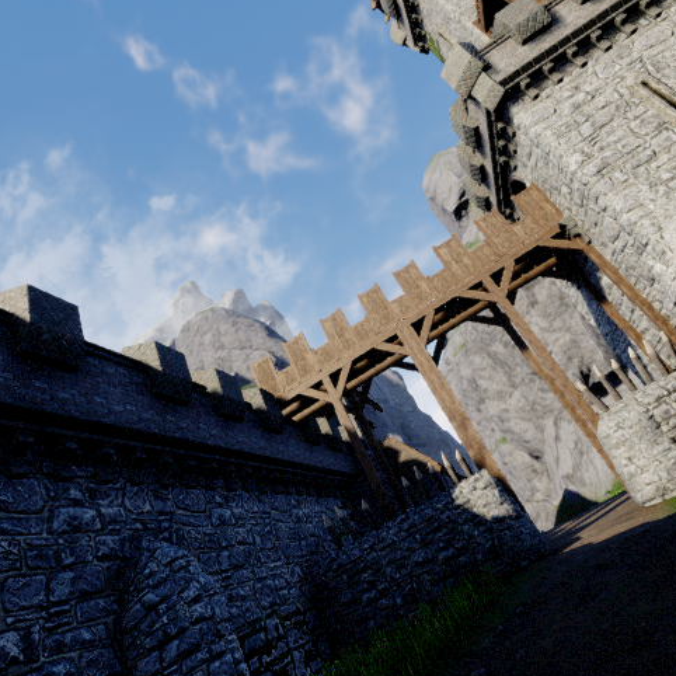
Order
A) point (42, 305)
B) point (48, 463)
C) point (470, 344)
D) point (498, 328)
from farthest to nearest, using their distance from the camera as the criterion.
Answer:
point (470, 344), point (498, 328), point (42, 305), point (48, 463)

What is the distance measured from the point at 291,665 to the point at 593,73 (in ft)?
72.5

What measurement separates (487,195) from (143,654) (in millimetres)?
23526

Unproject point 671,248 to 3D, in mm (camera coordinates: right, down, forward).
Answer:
(10089, -2691, 13085)

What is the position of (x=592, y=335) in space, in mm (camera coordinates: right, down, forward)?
(23727, -195, 40633)

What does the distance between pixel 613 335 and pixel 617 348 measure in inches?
33.8

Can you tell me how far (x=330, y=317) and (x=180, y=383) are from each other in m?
8.21

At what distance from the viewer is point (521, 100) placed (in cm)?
1687

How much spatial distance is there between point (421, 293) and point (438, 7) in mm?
18504

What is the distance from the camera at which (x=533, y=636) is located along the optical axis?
7.84 metres

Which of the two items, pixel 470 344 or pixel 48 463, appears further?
pixel 470 344

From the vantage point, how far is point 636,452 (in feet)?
45.0

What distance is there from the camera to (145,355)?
14.1 m

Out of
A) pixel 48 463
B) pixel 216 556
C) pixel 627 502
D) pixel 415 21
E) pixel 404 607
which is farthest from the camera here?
pixel 415 21

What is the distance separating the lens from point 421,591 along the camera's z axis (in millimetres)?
14444

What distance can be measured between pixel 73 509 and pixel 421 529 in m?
10.5

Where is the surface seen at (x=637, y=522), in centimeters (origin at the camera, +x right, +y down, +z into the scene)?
(797, 490, 1160)

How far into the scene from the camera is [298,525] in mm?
17801

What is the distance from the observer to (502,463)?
62930mm

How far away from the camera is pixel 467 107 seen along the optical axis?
1946 cm

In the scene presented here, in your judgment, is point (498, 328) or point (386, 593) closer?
point (386, 593)

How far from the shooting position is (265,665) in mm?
12018
